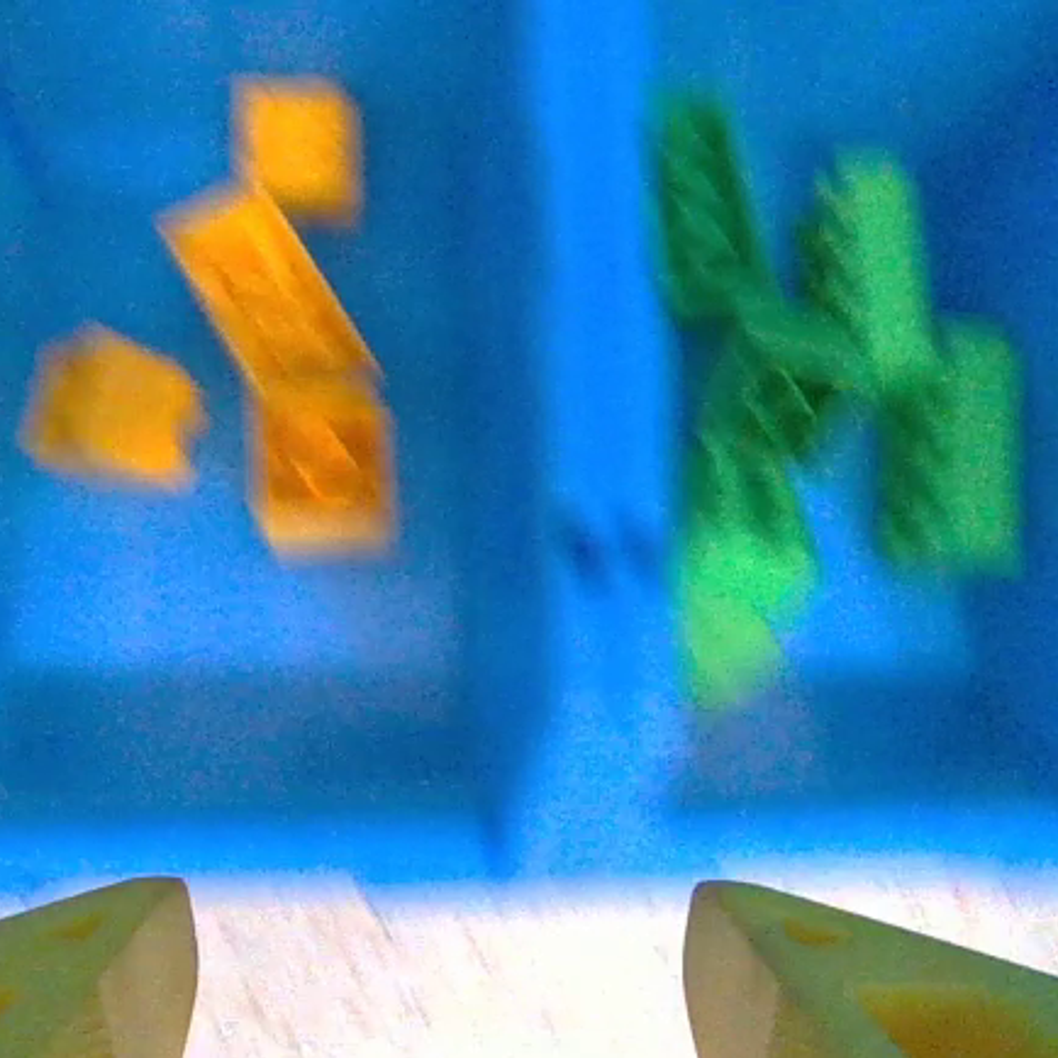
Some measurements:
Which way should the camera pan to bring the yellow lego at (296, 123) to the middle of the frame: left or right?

Left.

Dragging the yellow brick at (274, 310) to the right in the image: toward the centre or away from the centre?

Toward the centre.

